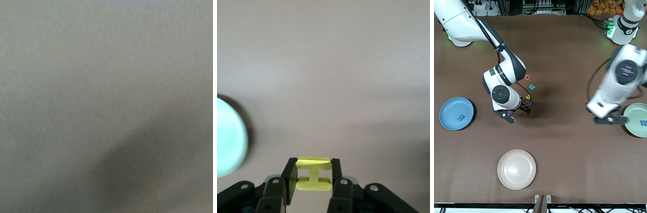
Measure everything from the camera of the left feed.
camera to pixel (137, 108) distance pls
Roughly is fine.
From where the picture was taken, pixel (137, 108) is about 176 millimetres away.

Pixel (125, 58) to pixel (173, 30), how far? Roughly is fine.
Measured point to point, pixel (125, 58) and pixel (173, 30) are 25 millimetres apart.

How far away from the viewer does pixel (164, 188) sit? Roughly is fine.
The distance from the camera to pixel (164, 188) is 183 millimetres.

How far away from the viewer does pixel (173, 30) sit? Roughly is fine.
The camera's distance to pixel (173, 30) comes out to 167 millimetres.

Can you measure pixel (137, 108) to pixel (164, 188)? Roughly is fine.
Straight-line distance, pixel (137, 108) to pixel (164, 188): 43 millimetres.

Please give distance of pixel (84, 140) from pixel (46, 29). Roughly is fine.
The real-world distance between pixel (84, 140) and pixel (46, 29) is approximately 52 millimetres.

For this image, is pixel (46, 29) less than 400 millimetres away from the camera?
yes

